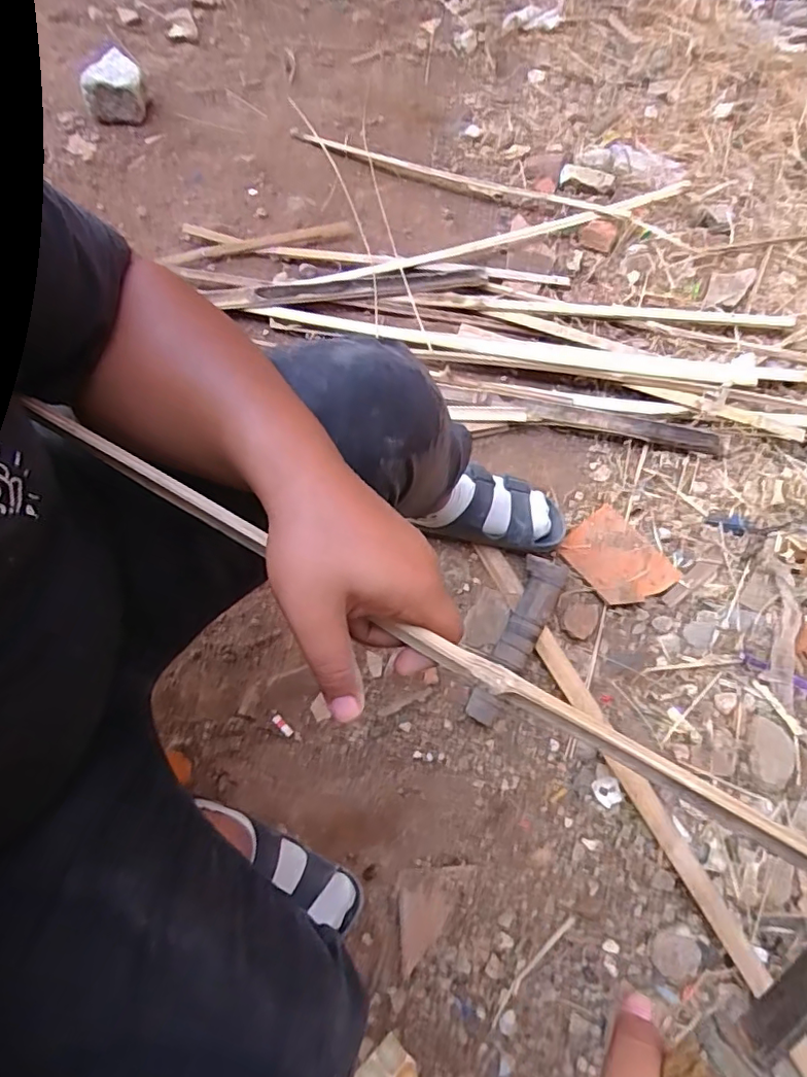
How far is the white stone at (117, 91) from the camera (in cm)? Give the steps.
Edge pixels: (113, 47), (113, 124)
True size ≈ 14.9 cm
Apparent size = 124 - 47 = 77 px
Focal length ≈ 580 px
Distance = focal length × true size / apparent size = 580 × 14.9 / 77 = 112.2 cm
